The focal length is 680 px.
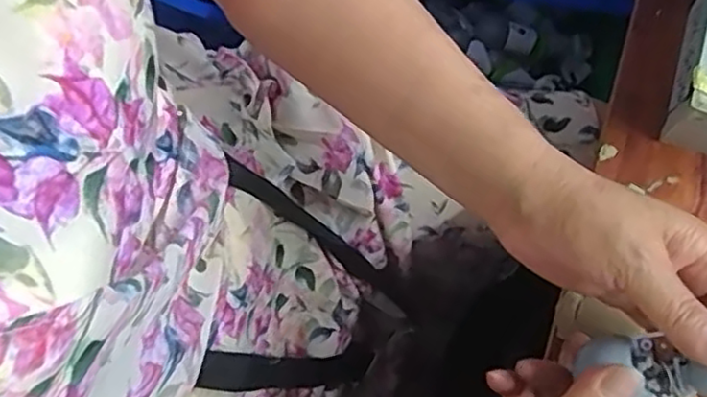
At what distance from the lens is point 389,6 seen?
322 millimetres

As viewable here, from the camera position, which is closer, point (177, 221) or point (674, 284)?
point (674, 284)

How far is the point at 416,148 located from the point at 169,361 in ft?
0.482

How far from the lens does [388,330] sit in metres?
0.599

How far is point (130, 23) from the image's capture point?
0.227 metres

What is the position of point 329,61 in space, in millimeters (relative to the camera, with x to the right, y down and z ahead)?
(-11, -66, 333)

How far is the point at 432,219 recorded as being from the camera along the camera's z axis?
0.487 metres

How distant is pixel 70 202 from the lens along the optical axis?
0.208m

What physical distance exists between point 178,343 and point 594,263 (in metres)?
0.181

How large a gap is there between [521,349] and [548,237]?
44.5cm

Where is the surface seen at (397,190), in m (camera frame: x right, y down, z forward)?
(0.031, -0.005, 0.472)

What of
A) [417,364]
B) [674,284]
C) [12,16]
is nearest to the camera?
[12,16]

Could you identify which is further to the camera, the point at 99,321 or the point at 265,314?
the point at 265,314

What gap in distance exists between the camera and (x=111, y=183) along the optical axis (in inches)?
8.82

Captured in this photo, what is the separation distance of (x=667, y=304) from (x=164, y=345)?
0.687 feet

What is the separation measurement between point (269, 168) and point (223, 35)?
0.485 ft

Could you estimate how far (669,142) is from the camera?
391 mm

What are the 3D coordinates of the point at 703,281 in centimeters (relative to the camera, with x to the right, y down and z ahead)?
(15.2, 3.6, 27.9)

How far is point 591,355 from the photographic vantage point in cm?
29.6

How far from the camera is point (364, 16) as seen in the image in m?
0.322

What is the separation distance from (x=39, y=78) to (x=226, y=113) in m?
0.222

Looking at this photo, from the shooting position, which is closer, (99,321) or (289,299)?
(99,321)

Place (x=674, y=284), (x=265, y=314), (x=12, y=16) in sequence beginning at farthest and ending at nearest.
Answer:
(x=265, y=314)
(x=674, y=284)
(x=12, y=16)
